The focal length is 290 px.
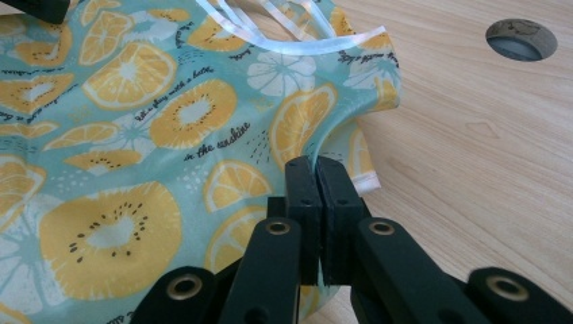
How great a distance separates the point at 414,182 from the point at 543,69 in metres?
0.143

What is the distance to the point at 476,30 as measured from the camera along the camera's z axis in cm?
24.5

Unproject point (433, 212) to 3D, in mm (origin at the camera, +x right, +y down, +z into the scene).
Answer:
(89, 31, 176)

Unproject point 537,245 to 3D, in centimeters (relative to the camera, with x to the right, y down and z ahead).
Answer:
(13.9, 4.6, 16.1)

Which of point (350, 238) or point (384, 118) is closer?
point (350, 238)

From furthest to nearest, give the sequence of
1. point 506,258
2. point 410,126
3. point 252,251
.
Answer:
1. point 410,126
2. point 506,258
3. point 252,251

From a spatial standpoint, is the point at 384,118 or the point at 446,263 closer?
the point at 446,263

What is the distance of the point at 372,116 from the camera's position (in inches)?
8.43

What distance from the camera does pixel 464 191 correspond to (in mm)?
181

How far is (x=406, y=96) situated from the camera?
220 millimetres

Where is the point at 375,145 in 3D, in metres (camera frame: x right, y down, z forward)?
(0.061, -0.011, 0.203)

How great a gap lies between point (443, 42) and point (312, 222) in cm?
23.5

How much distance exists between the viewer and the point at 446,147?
196 millimetres

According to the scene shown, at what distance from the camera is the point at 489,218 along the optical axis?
0.561 ft

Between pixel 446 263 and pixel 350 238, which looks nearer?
pixel 350 238

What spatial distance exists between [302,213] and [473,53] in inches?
9.27

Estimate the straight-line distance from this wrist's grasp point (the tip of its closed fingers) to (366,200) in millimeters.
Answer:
85

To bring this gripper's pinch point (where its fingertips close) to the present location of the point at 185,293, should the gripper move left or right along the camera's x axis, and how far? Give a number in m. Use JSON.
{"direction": "left", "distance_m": 0.027}

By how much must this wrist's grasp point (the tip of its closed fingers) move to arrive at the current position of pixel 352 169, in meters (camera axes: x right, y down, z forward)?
(0.027, -0.002, 0.048)

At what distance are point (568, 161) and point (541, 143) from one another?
0.056 ft

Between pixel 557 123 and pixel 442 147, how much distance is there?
79 mm

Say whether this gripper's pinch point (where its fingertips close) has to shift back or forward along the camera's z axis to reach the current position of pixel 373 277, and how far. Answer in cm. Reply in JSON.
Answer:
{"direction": "back", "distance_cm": 5.1}

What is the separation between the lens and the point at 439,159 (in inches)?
7.58

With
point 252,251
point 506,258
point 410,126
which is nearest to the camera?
point 252,251

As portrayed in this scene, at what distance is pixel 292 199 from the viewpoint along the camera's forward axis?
3.26 inches

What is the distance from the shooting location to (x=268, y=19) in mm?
273

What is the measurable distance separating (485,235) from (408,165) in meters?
0.058
